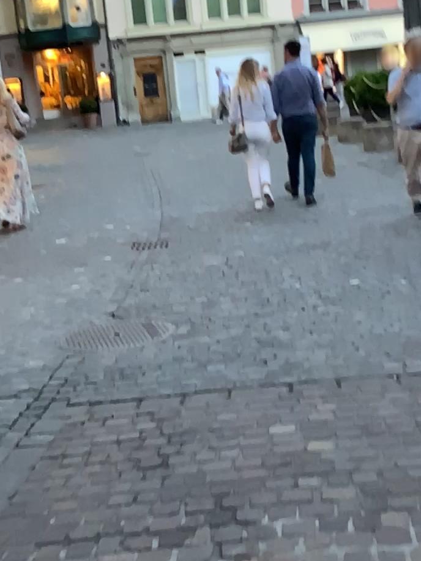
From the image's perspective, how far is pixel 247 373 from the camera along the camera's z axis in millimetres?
4482

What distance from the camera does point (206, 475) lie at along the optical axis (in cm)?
338

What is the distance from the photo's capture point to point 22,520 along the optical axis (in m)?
3.20

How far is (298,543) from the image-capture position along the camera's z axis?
278cm

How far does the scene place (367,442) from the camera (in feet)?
11.4

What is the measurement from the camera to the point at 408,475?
3.17 meters

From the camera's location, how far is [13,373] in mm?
4920

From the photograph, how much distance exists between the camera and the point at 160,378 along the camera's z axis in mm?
4578
